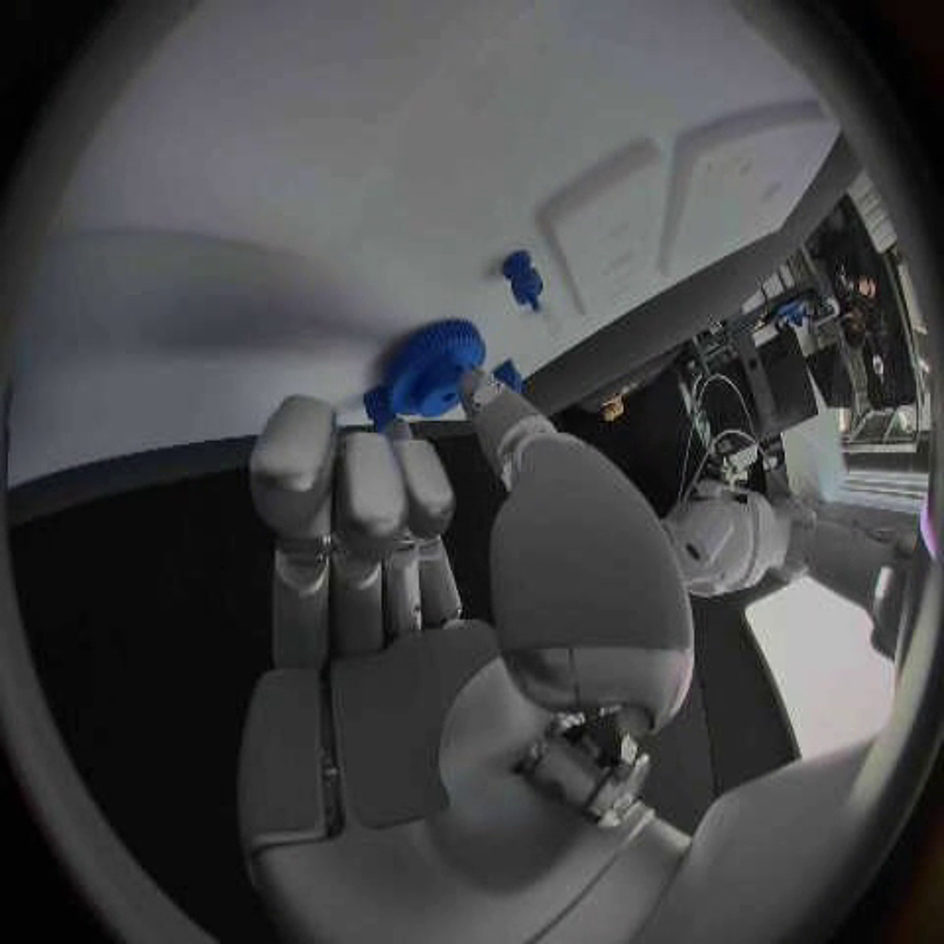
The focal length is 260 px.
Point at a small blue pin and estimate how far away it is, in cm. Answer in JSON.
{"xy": [520, 278], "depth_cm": 9.8}
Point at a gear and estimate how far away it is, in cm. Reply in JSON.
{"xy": [431, 368], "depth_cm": 13.1}
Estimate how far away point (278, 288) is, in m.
0.062
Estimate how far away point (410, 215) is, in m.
0.064
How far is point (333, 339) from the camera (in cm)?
9.8
